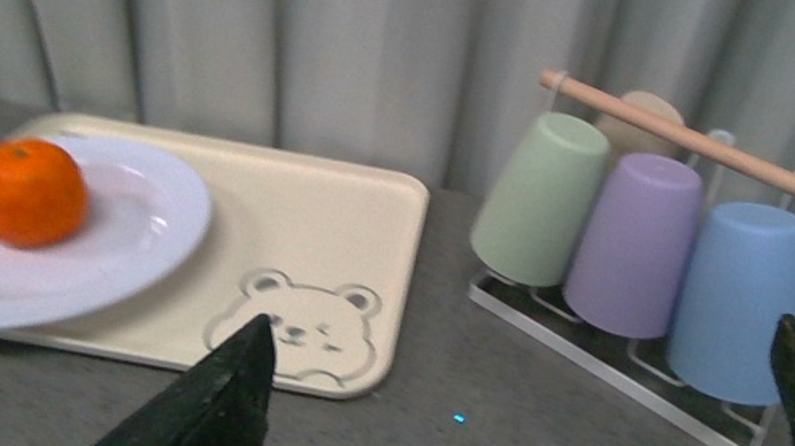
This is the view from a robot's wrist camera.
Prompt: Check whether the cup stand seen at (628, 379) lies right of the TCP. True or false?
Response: True.

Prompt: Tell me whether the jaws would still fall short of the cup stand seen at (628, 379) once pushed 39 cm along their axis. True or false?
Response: False.

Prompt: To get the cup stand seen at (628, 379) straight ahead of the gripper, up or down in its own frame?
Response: Down.

